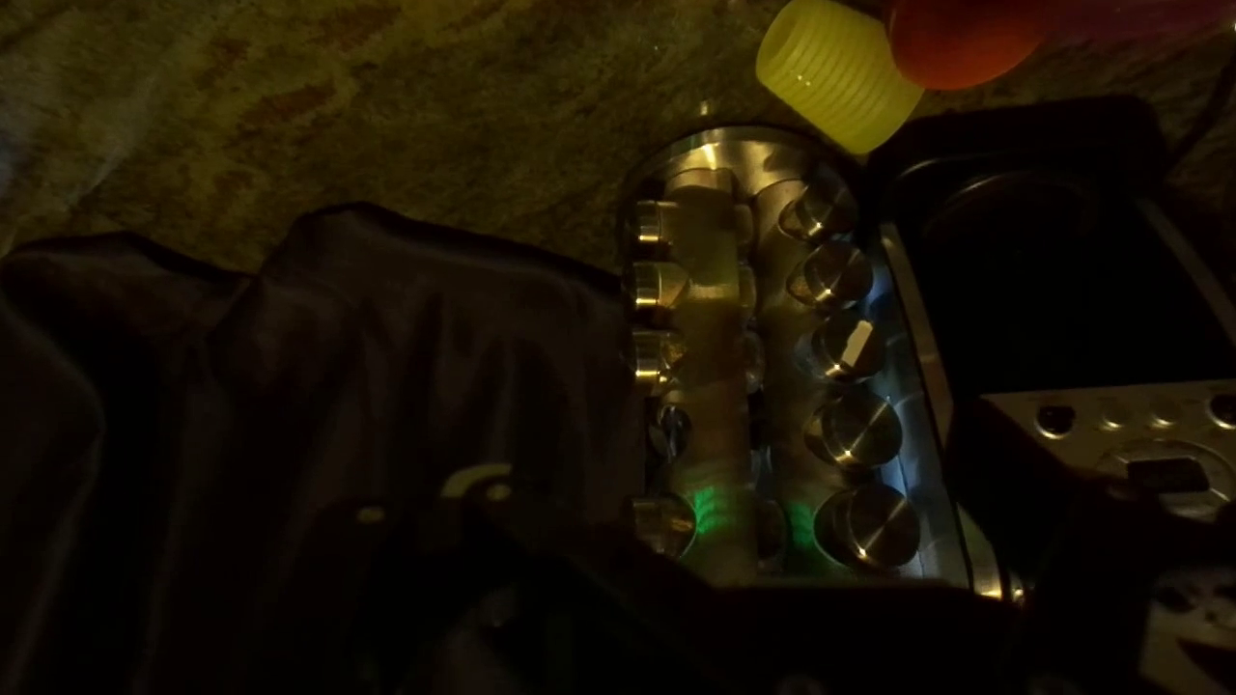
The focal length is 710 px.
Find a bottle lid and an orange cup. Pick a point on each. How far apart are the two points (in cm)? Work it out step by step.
Bottle lid: at (874, 526), depth ≈ 37.3 cm
Orange cup: at (955, 38), depth ≈ 35.5 cm
Gap across the image ≈ 25.2 cm
Depth gap = 37.3 - 35.5 = 1.8 cm
Straight-line distance = √(gap across the image² + depth gap²) = √(25.2² + 1.8²) = 25.3 cm
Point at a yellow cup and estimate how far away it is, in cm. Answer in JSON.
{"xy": [836, 73], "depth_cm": 41.9}
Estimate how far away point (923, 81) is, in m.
0.367
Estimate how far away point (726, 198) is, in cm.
51.2
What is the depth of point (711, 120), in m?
0.523
